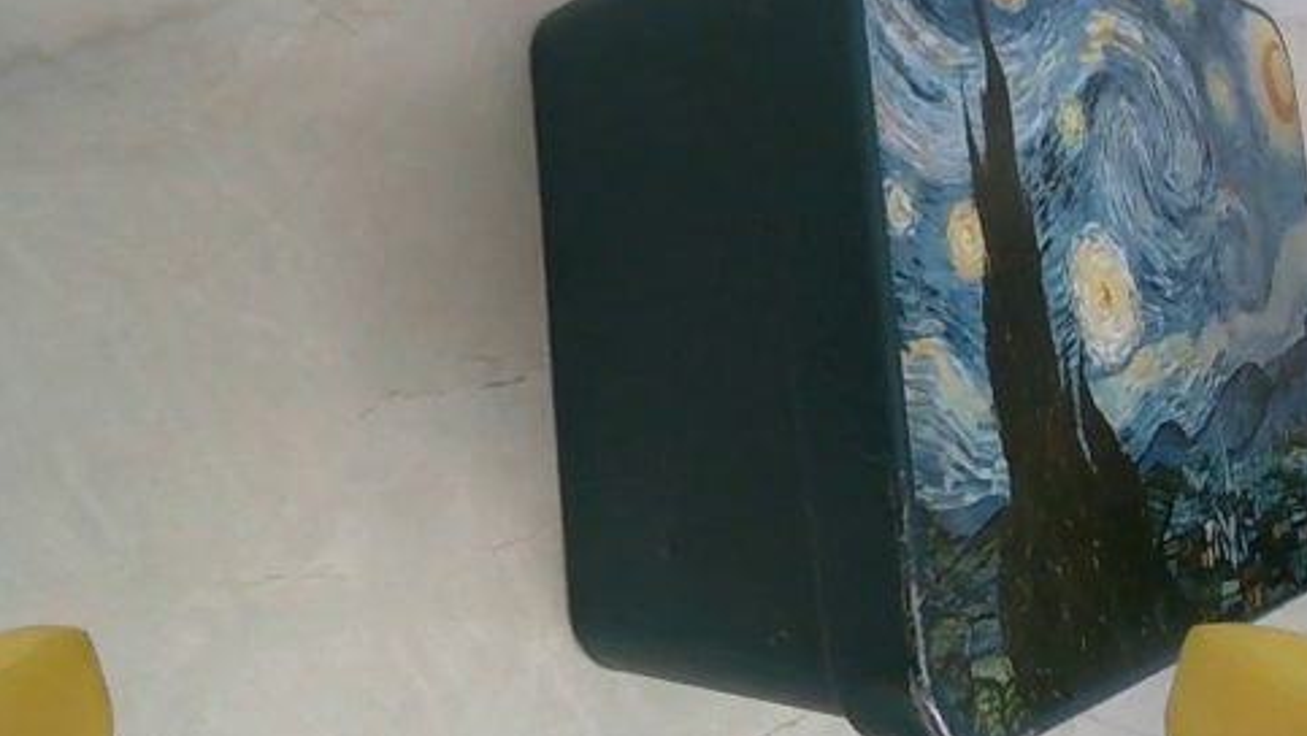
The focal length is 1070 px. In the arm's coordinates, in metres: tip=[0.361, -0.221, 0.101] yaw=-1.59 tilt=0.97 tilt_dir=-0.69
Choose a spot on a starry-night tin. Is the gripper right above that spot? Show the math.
Starry-night tin: pixel (948, 388)
Going straight down, the gripper lands at: (253, 635)
Offset right in the picture ≈ 0.057 m
Offset up in the picture ≈ 0.032 m
Picture right, in the arm's axes = (cos(yaw), sin(yaw)) = (cos(-1.59), sin(-1.59)) = (-0.019, -1.000)
Picture up, in the arm's axes = (-sin(yaw), cos(yaw)) = (1.000, -0.019)
Move = offset right × picture right + offset up × picture up = 0.057 × (-0.019, -1.000) + 0.032 × (1.000, -0.019) = (0.031, -0.058) m
Target = tip + move = (0.361, -0.221) + (0.031, -0.058) = (0.392, -0.279) m
Distance to move = √(0.031² + (-0.058)²) = 0.066 m
Lined up (within 0.02 m)? 0.066 ≥ 0.02, so no
